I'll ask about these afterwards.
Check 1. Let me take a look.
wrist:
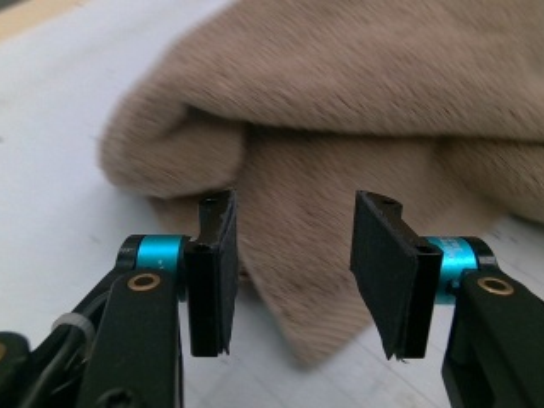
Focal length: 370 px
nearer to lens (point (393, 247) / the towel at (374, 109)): Point (393, 247)
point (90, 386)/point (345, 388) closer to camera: Point (90, 386)
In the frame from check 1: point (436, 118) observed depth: 0.164m
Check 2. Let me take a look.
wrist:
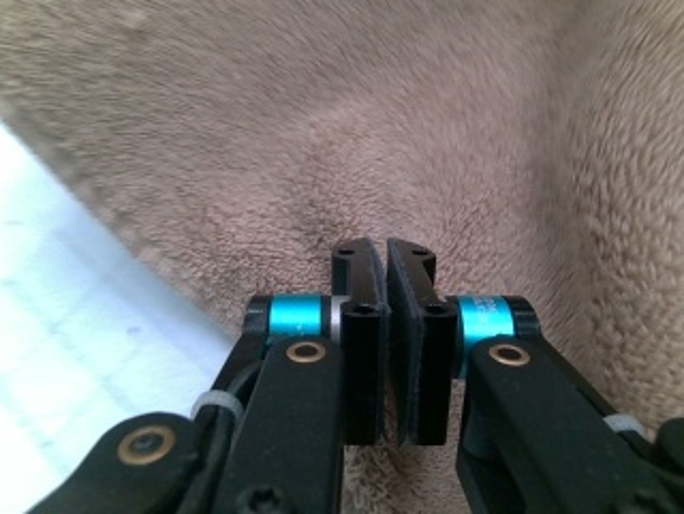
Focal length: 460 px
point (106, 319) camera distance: 0.128m
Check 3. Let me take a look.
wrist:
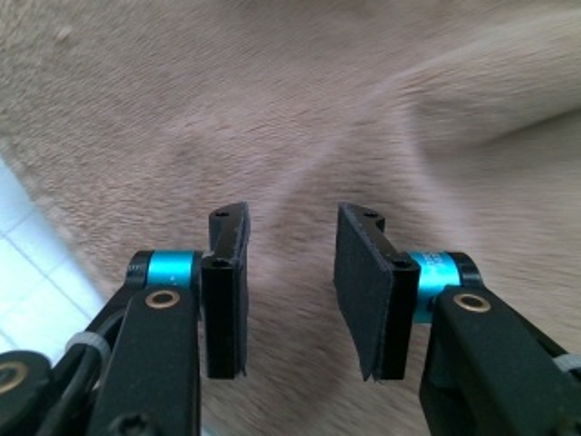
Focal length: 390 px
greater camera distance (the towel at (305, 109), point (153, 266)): The towel at (305, 109)
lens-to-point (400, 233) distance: 0.117m
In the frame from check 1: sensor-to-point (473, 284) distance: 0.072m
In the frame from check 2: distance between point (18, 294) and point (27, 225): 0.024m
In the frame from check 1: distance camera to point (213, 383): 0.145m
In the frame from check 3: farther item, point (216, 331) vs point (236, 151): Point (236, 151)
